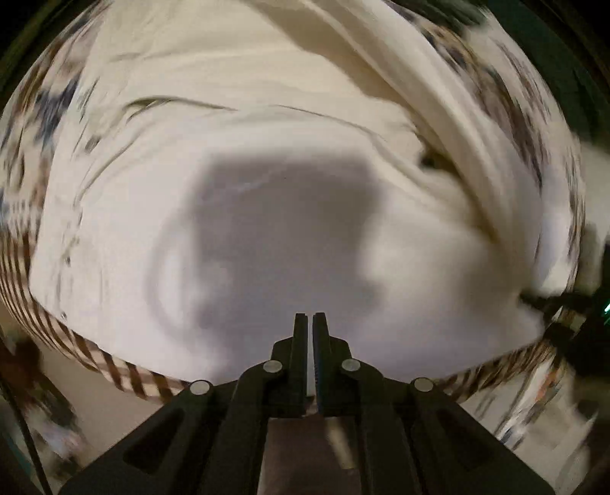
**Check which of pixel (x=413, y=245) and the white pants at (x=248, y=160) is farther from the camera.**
Pixel (x=413, y=245).

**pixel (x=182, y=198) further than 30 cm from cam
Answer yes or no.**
No.

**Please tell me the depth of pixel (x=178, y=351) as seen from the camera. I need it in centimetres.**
Approx. 14.9 cm.

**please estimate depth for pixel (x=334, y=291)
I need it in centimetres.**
Approx. 17.2 cm.

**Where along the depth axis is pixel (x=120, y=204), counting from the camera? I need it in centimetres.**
Approx. 13.3 cm.

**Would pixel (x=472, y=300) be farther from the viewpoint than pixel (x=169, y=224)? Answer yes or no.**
Yes.

